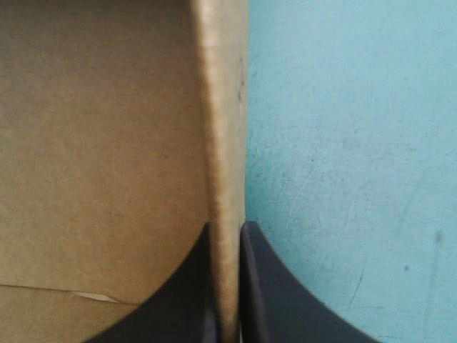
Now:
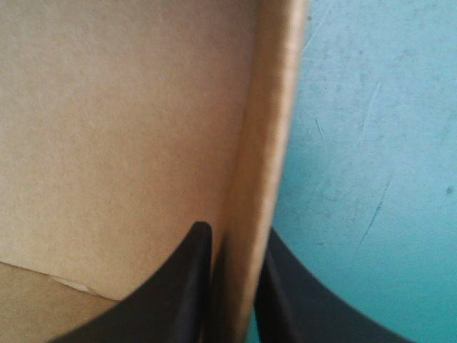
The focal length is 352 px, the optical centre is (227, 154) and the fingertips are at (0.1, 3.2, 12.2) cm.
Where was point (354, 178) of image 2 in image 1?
[343, 256]
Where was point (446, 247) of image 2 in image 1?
[410, 310]
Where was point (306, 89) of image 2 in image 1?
[311, 198]
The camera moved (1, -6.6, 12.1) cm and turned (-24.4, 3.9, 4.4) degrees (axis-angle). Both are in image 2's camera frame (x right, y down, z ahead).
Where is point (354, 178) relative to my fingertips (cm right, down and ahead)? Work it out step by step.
Same point in image 1: (343, 256)
Lens distortion: small
Corrected for the turn = (343, 256) rotated by (24.4, -3.9, -4.4) degrees = (316, 95)
Disparity in y = 95 − 178 = -83 px
Pixels from centre = 95 − 154 = -59 px
Depth = (focal length × move down − pixels from centre × move ahead) / disparity = (352 × (-6.6) − (-59) × 12.1) / (-83) = (-2323.2 − (-713.9)) / (-83) = -1609.3 / (-83) = 19.4 cm
Right of the camera = (x − centre x) × depth / focal length = (354 − 227) × 19.4 / 352 = 7.0 cm
Down from the camera = (y − centre y) × depth / focal length = (178 − 154) × 19.4 / 352 = 1.3 cm
Offset = (right, down, depth) − fingertips = (7.0, 1.3, 19.4) − (0.1, 3.2, 12.2) = (6.9, -1.9, 7.2) cm
Is that point where the fingertips would close? no
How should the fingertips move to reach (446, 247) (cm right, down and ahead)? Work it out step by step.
Same point in image 1: (410, 310)
Lens distortion: small
Corrected for the turn = (410, 310) rotated by (24.4, -3.9, -4.4) degrees = (372, 137)
Disparity in y = 137 − 247 = -110 px
Pixels from centre = 137 − 154 = -17 px
Depth = (focal length × move down − pixels from centre × move ahead) / disparity = (352 × (-6.6) − (-17) × 12.1) / (-110) = (-2323.2 − (-205.7)) / (-110) = -2117.5 / (-110) = 19.2 cm
Right of the camera ≈ 11.8 cm
Down from the camera ≈ 5.0 cm
Offset = (right, down, depth) − fingertips = (11.8, 5.0, 19.2) − (0.1, 3.2, 12.2) = (11.7, 1.8, 7.0) cm
Is that point where the fingertips would close? no
